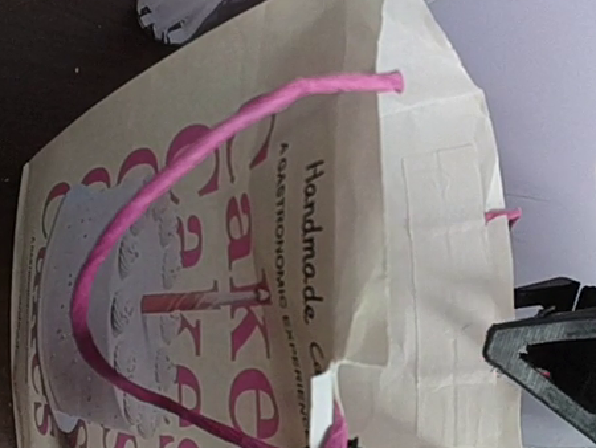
How far into the scene is pixel (280,53), counting from the camera?
Its depth is about 13.0 centimetres.
Estimate the distance between the camera and pixel (207,236).
13.4 centimetres or so.
Is the gap between the camera and pixel (68,428) smaller than 12 centimetres?
no
Let me know the depth of pixel (180,80).
Around 15.9 centimetres.
Checking: how far is pixel (297,328) from my camera right now?
The camera is 10.0 centimetres from pixel (297,328).
What's the camera's distance to pixel (337,149)?
That's 10.0 centimetres.
Give me the range from the camera to pixel (211,183).
13.7 centimetres from the camera.
